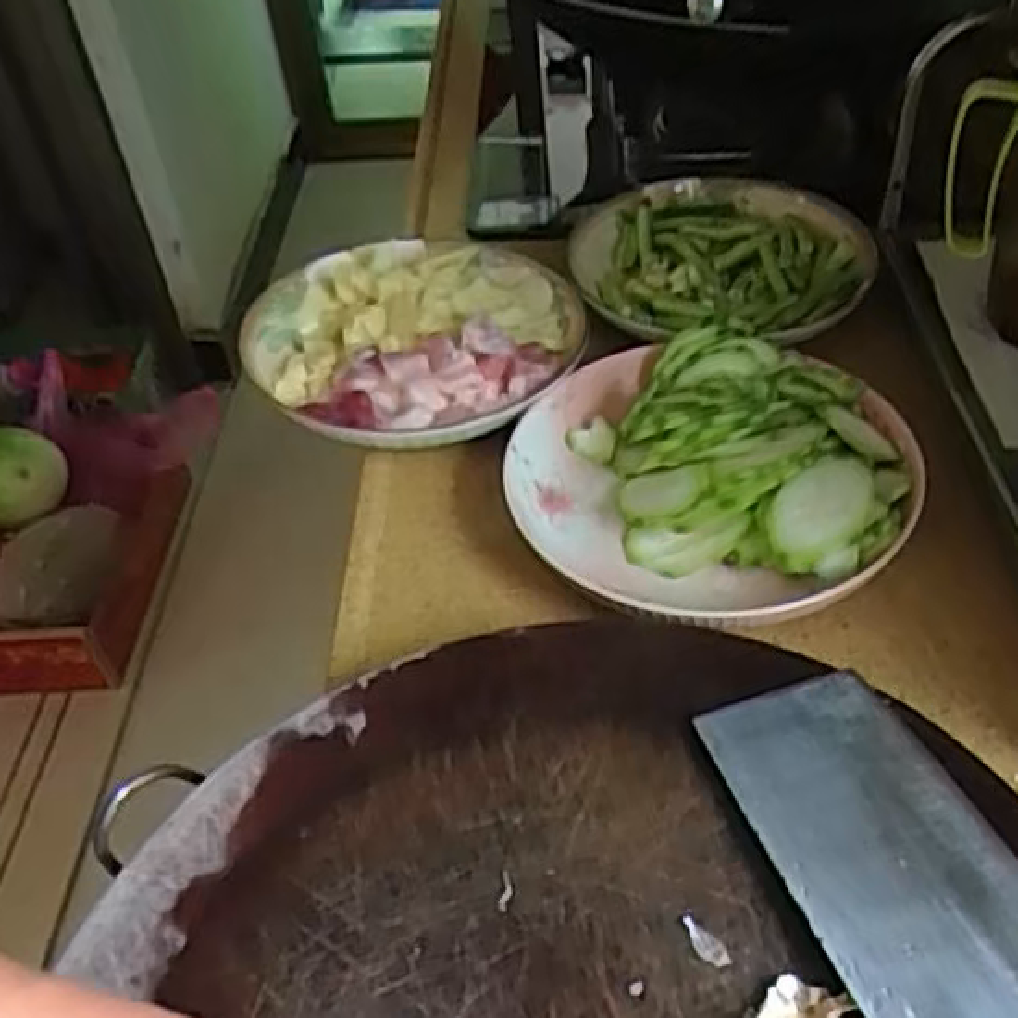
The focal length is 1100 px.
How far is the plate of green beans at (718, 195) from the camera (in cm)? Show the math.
Edge pixels: (567, 255), (878, 263)
True size ≈ 20.0 cm
Size in pixels = sqrt((878 - 567)^2 + (263 - 255)^2) = 311 px
Depth = focal length * true size / size in pixels = 1100 * 20.0 / 311 = 70.7 cm
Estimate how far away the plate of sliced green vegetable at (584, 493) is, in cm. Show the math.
Edge pixels: (503, 455), (920, 520)
True size ≈ 21.7 cm
Size in pixels = sqrt((920 - 503)^2 + (520 - 455)^2) = 422 px
Depth = focal length * true size / size in pixels = 1100 * 21.7 / 422 = 56.6 cm
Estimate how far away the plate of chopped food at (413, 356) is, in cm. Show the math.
Edge pixels: (238, 343), (586, 343)
True size ≈ 20.6 cm
Size in pixels = 586 - 238 = 348 px
Depth = focal length * true size / size in pixels = 1100 * 20.6 / 348 = 65.1 cm
